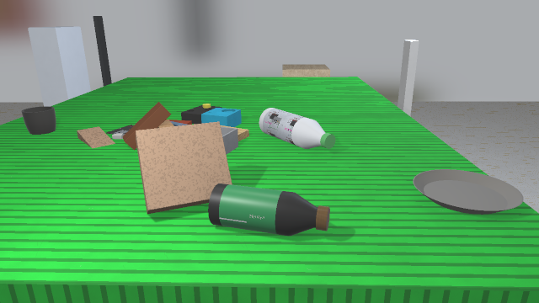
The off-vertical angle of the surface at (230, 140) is 0 degrees.
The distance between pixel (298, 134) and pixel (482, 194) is 35.1 cm.
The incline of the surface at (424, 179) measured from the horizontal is 37 degrees.
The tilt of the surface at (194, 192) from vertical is 33 degrees.
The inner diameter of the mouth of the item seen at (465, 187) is 14.8 cm.
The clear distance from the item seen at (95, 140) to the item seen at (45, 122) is 10.1 cm.
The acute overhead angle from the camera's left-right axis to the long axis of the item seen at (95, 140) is 49 degrees.
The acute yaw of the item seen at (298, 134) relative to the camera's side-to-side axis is 55 degrees.
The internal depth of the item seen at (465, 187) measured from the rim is 1.3 cm.
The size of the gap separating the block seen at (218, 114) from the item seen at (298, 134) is 9.2 cm.
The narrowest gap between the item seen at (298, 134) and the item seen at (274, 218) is 26.5 cm.
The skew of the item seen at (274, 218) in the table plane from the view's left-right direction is 17 degrees.
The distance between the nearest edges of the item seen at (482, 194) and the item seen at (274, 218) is 16.9 cm.
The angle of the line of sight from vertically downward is 71 degrees.
